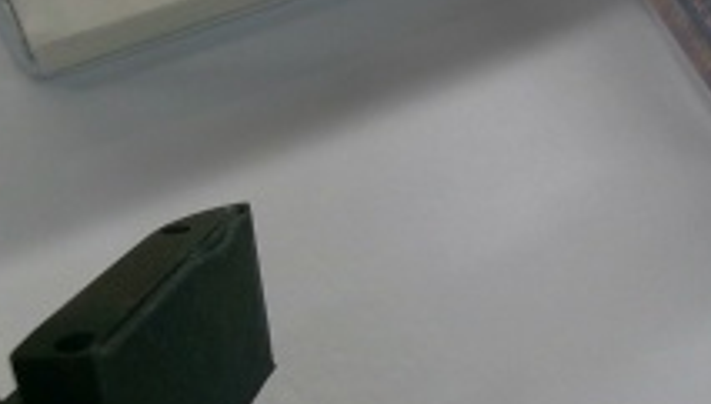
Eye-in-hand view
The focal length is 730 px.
**Compute the depth of point x=242, y=61 in camera coordinates. Answer in millimetres.**
The camera sees point x=242, y=61 at a depth of 213mm.

**Is the distance from the camera to point x=178, y=255 greater than the distance to point x=532, y=81? Write 1 for yes and 0 for no.**
0

**please estimate depth for point x=255, y=202
Answer in millimetres.**
The distance between the lens and point x=255, y=202 is 191mm.

